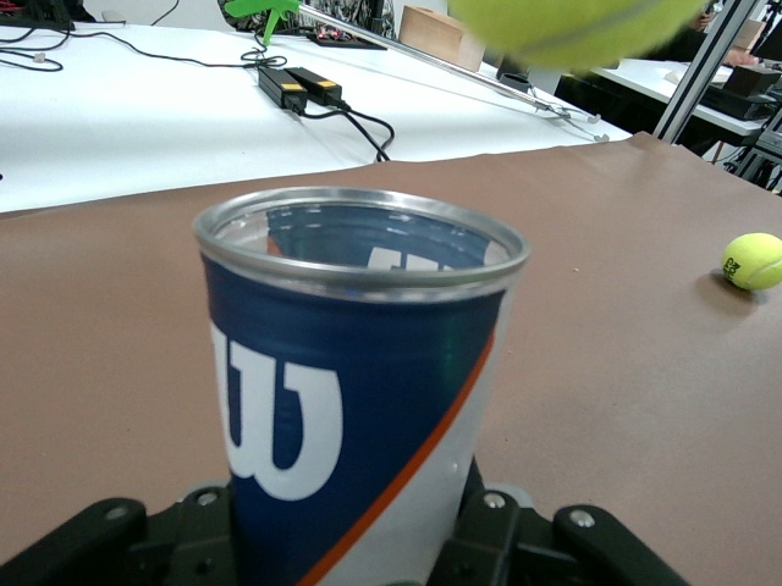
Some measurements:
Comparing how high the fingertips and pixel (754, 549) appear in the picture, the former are higher.
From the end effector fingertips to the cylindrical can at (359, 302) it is 0.10 meters.
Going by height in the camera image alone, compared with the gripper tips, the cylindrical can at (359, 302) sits higher.
